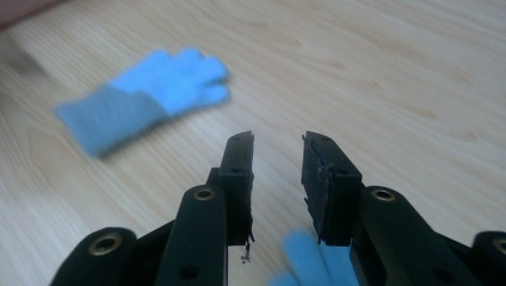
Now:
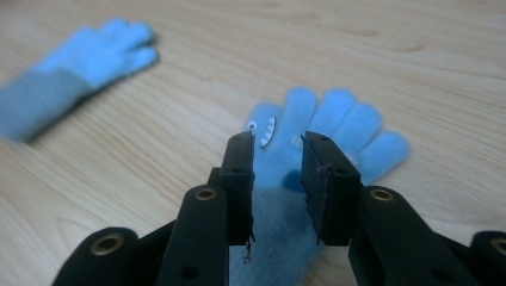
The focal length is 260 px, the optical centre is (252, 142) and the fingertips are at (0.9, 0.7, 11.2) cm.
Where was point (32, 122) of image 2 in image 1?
[111, 138]
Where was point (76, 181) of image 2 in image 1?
[143, 204]
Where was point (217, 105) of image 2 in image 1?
[284, 156]
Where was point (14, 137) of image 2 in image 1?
[92, 151]
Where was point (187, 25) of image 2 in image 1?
[259, 70]
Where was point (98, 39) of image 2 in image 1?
[174, 67]
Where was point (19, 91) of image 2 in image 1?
[99, 105]
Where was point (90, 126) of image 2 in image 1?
[160, 152]
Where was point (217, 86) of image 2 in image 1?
[285, 137]
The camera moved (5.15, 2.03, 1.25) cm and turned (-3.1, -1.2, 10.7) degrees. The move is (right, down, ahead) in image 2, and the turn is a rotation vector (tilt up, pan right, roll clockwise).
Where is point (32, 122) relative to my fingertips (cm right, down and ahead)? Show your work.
Match in image 1: (111, 138)
Lens distortion: small
Without the rotation = (111, 138) rotated by (3.1, 1.2, -10.7) degrees = (118, 150)
Disparity in x = 118 - 32 = 86 px
Pixels from centre = 118 - 252 = -134 px
Depth = (focal length × move right - pixels from centre × move ahead) / disparity = (260 × 5.15 - (-134) × 1.25) / 86 = (1339 - (-167.5)) / 86 = 1506.5 / 86 = 17.5 cm
Right of the camera = (x - centre x) × depth / focal length = (32 - 252) × 17.5 / 260 = -14.8 cm
Down from the camera = (y - centre y) × depth / focal length = (122 - 142) × 17.5 / 260 = -1.3 cm
Offset = (right, down, depth) - fingertips = (-14.8, -1.3, 17.5) - (0.9, 0.7, 11.2) = (-15.7, -2.0, 6.3) cm
Between the fingers? no
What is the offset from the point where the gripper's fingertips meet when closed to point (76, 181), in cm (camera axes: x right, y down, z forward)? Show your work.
Match in image 1: (143, 204)
Lens distortion: small
Without the rotation = (143, 204) rotated by (3.1, 1.2, -10.7) degrees = (162, 207)
Disparity in x = 162 - 76 = 86 px
Pixels from centre = 162 - 252 = -90 px
Depth = (focal length × move right - pixels from centre × move ahead) / disparity = (260 × 5.15 - (-90) × 1.25) / 86 = (1339 - (-112.5)) / 86 = 1451.5 / 86 = 16.9 cm
Right of the camera = (x - centre x) × depth / focal length = (76 - 252) × 16.9 / 260 = -11.4 cm
Down from the camera = (y - centre y) × depth / focal length = (181 - 142) × 16.9 / 260 = 2.5 cm
Offset = (right, down, depth) - fingertips = (-11.4, 2.5, 16.9) - (0.9, 0.7, 11.2) = (-12.3, 1.8, 5.7) cm
Between the fingers? no
